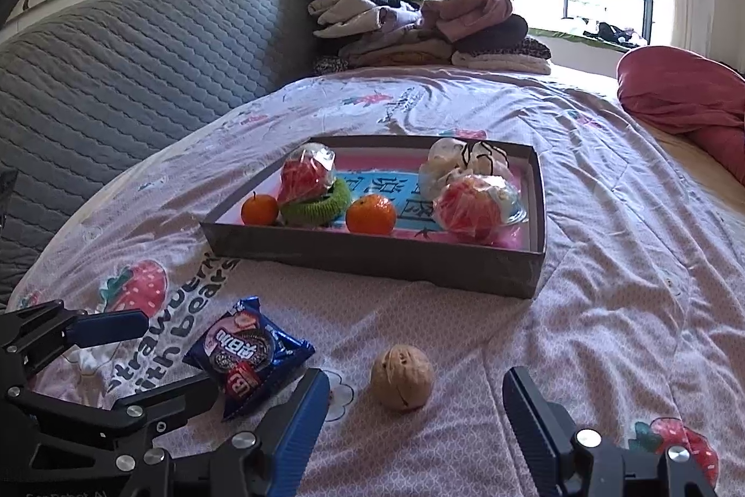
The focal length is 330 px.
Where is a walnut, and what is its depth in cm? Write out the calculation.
Location: (403, 377)
Edge pixels: (394, 412), (410, 345)
Apparent span = √((410 − 394)² + (412 − 345)²) = 69 px
Actual span ≈ 3.5 cm
Depth = focal length × actual span ÷ apparent span = 330 × 3.5 ÷ 69 = 16.7 cm
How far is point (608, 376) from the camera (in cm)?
15.9
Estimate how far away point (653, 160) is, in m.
0.384
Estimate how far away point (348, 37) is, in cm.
107.8
